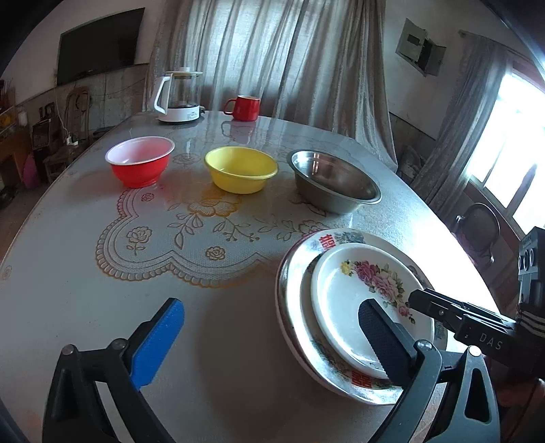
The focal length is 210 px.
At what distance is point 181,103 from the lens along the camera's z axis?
0.482m

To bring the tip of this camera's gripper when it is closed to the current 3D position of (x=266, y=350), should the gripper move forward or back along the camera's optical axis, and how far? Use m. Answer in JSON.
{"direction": "forward", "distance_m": 0.029}

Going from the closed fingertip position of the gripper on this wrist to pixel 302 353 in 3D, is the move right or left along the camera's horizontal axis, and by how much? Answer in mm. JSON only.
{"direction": "right", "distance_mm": 22}

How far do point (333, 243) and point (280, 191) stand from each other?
0.157 metres

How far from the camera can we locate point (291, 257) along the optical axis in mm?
184

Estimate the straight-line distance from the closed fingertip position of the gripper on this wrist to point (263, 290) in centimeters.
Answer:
7.5

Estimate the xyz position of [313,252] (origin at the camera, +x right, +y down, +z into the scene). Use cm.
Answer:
(4.3, 1.5, 20.4)

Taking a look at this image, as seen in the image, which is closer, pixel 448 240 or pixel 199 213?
pixel 199 213

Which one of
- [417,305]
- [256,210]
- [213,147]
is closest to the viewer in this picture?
[417,305]

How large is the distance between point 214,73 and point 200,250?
1768 mm

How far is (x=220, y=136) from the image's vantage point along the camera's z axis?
0.483 metres

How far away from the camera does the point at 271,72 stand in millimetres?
1357

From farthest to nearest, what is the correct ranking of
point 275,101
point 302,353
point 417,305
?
point 275,101 → point 417,305 → point 302,353

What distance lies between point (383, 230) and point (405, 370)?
12.71 inches

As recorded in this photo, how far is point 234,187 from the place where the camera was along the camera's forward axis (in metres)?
0.289

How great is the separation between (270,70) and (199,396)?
6.411ft

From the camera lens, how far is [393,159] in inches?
70.79

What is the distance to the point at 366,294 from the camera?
0.205 metres

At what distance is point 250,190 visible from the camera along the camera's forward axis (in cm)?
30.1

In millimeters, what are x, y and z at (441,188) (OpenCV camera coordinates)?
(1901, -549, 1708)

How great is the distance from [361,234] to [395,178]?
512 millimetres

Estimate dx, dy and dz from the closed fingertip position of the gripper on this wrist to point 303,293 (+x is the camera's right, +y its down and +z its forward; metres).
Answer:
(0.027, 0.011, 0.036)

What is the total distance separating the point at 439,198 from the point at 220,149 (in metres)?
2.465

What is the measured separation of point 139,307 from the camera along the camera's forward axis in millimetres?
155

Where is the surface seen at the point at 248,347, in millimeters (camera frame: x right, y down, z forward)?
(-18, 92, 159)

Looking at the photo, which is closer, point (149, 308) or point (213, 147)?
point (149, 308)

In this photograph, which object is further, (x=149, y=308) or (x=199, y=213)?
(x=199, y=213)
